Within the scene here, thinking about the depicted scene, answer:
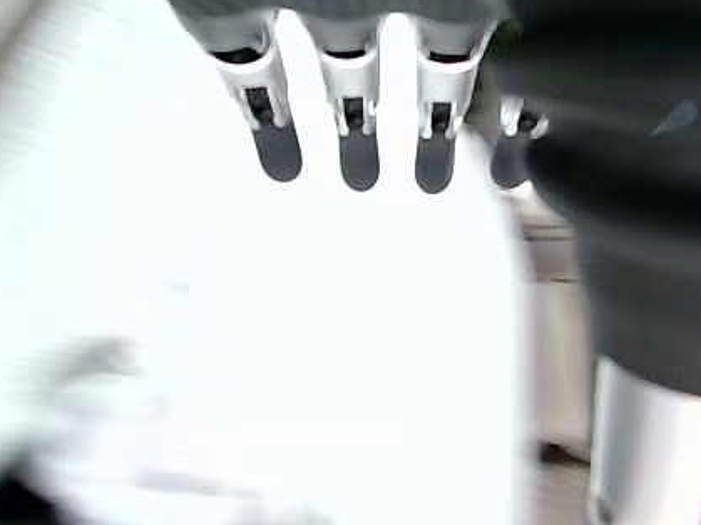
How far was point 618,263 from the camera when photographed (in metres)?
0.070

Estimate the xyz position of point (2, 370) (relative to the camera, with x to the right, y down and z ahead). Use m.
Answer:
(-0.135, 0.043, 0.219)

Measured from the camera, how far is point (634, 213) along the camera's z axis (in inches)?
2.55

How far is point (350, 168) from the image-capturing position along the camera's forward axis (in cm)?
19.2

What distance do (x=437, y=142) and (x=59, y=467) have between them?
0.648 ft

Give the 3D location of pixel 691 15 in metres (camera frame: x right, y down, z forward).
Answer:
(0.033, -0.024, 0.052)

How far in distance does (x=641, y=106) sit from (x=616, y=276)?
0.025 metres

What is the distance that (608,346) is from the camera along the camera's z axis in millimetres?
81

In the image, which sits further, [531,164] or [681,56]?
[531,164]

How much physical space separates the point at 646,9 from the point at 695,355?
0.158 feet

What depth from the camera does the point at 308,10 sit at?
8.4cm

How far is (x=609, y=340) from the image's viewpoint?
0.080 m

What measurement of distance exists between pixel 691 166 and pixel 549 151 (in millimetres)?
19

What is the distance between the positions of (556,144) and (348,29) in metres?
0.078

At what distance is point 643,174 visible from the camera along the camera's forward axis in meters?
0.064

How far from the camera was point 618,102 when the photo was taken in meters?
0.059

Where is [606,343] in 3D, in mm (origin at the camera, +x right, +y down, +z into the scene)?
(42, 13, 81)

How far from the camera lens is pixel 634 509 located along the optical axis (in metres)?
0.096
